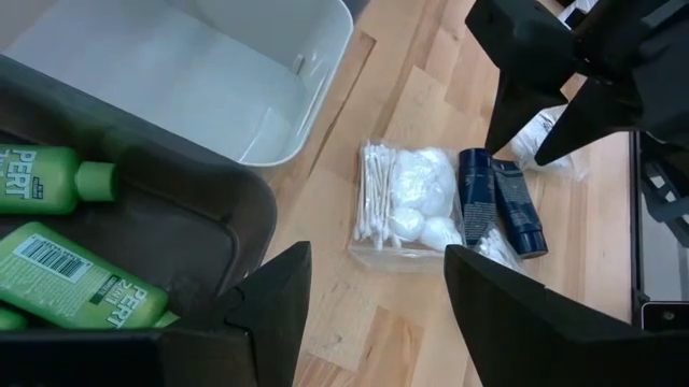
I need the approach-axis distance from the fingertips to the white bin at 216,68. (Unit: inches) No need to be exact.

That'd be 7 in.

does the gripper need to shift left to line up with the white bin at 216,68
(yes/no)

Yes.

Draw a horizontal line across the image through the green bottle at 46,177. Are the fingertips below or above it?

The fingertips appear below the green bottle at 46,177 in the image.

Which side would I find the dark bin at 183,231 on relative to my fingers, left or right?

From what I can see, left.

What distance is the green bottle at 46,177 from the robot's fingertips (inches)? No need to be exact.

7 in, roughly.

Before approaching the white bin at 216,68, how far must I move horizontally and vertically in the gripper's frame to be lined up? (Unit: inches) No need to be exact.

Move the gripper 4 in left and 2 in up.

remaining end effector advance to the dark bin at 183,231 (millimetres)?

The dark bin at 183,231: 104 mm.

